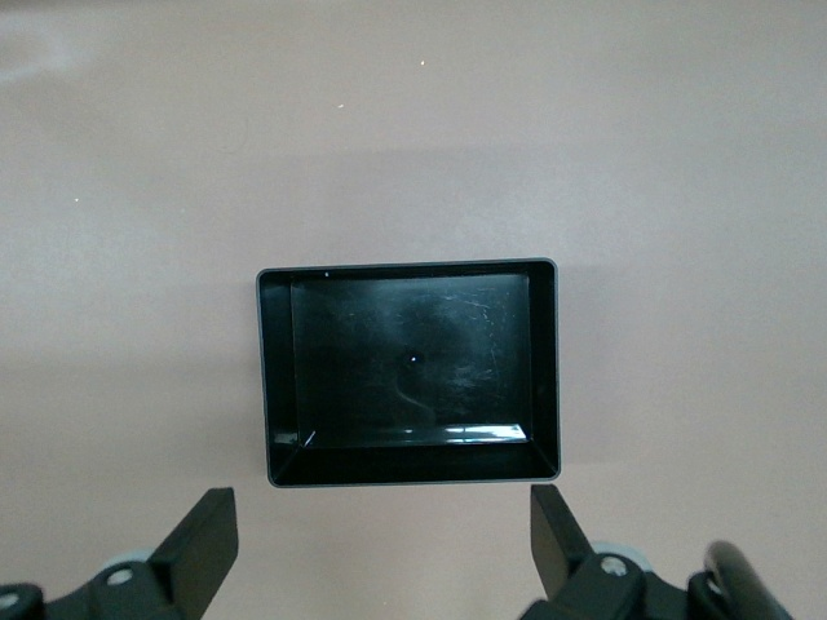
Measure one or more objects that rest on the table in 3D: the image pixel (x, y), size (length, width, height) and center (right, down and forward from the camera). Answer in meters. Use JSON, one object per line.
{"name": "black plastic tray", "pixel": [423, 372], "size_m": [0.323, 0.238, 0.090], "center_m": [-0.002, 0.066, 0.585]}

